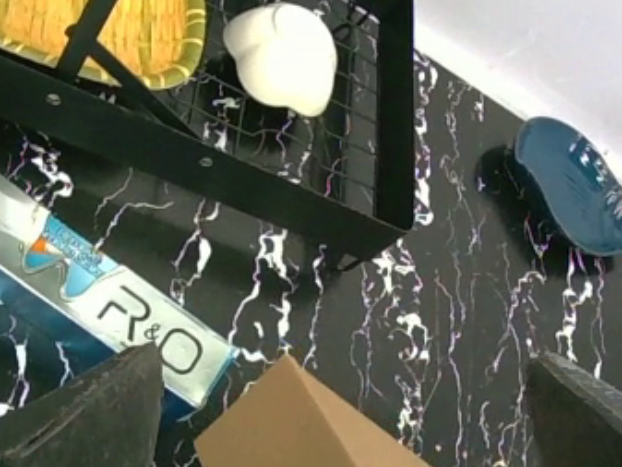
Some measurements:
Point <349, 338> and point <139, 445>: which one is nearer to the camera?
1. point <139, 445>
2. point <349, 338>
1. point <139, 445>

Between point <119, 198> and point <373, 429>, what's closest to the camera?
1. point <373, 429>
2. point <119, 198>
1. point <373, 429>

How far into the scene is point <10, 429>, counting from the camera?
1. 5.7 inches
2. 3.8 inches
2. 3.8 inches

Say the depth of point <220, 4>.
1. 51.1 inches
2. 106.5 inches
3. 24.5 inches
3. 24.5 inches

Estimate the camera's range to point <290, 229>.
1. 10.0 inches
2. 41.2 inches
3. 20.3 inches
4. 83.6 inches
3. 20.3 inches

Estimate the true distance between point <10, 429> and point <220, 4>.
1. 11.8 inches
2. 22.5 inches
2. 22.5 inches

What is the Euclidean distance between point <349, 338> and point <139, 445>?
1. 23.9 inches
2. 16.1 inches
2. 16.1 inches

